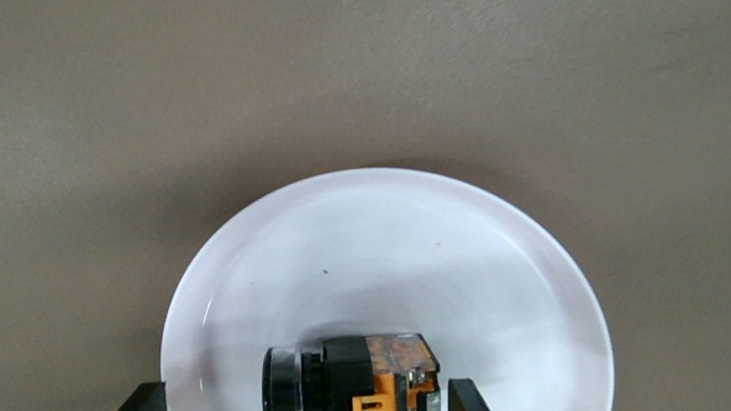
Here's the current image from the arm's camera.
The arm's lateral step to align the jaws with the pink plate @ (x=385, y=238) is 0.031 m right.
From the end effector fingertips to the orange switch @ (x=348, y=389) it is 0.021 m.
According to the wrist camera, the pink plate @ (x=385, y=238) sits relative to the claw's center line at 0.046 m up.
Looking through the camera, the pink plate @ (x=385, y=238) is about 0.199 m away.
